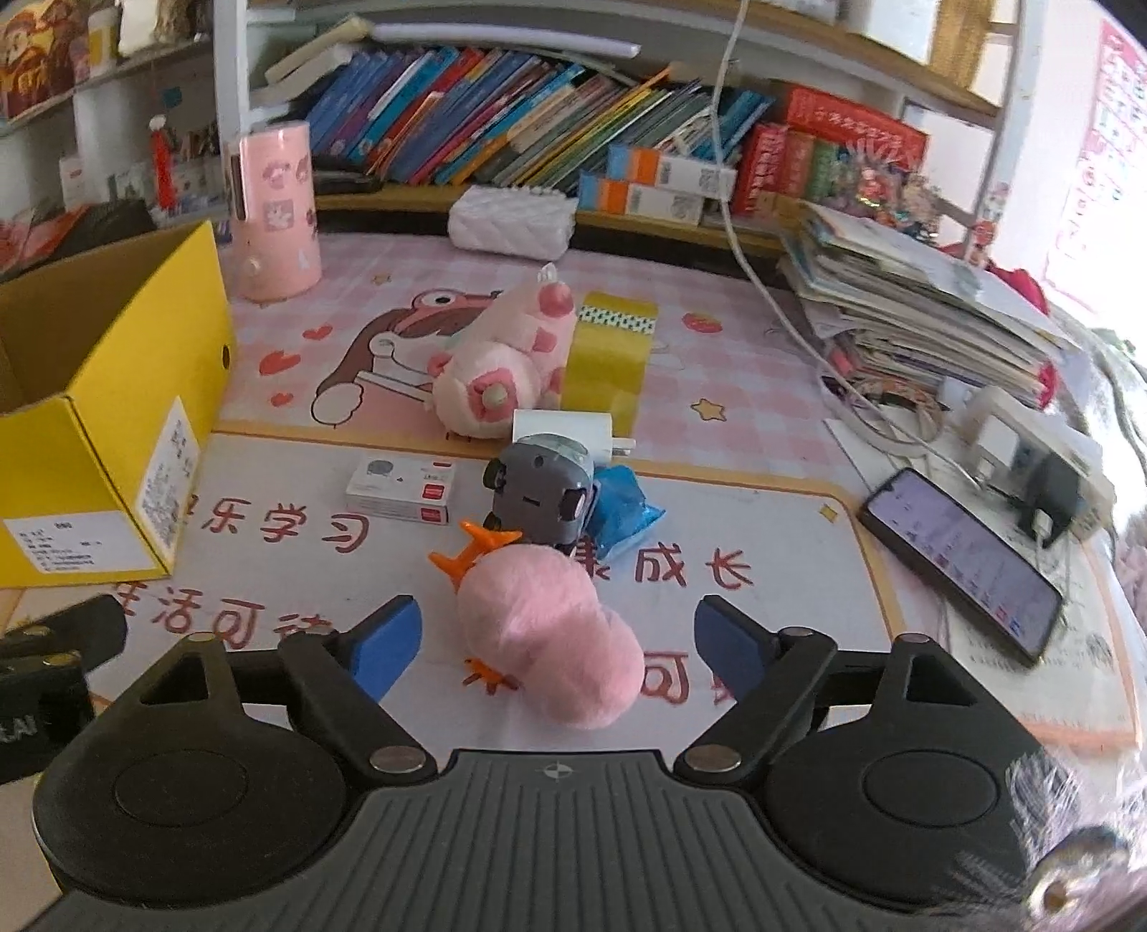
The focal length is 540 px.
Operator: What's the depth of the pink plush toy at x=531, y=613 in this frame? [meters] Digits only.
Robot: 0.177
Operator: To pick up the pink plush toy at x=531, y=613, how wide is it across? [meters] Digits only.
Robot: 0.044
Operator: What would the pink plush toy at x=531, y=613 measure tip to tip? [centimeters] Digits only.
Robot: 7.5
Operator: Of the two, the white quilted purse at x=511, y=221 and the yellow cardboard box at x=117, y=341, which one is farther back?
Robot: white quilted purse
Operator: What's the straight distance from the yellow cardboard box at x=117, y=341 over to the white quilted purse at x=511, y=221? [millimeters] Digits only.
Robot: 391
